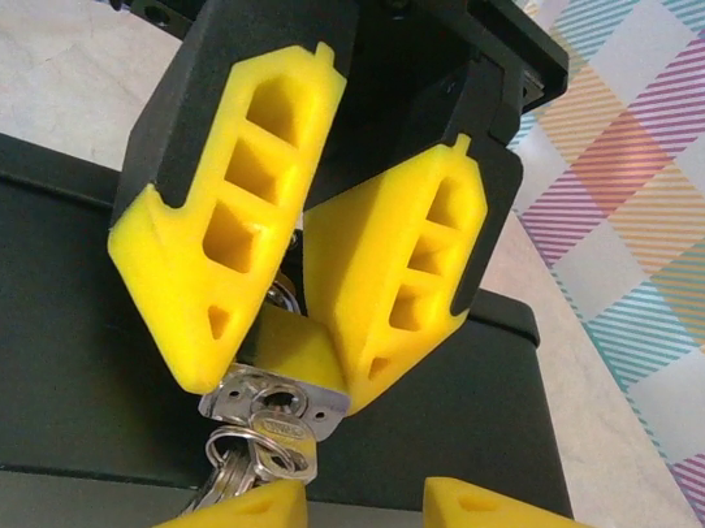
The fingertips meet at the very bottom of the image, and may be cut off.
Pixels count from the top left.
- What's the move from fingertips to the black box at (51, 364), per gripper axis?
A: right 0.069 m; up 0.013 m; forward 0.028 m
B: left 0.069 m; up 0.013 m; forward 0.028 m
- B
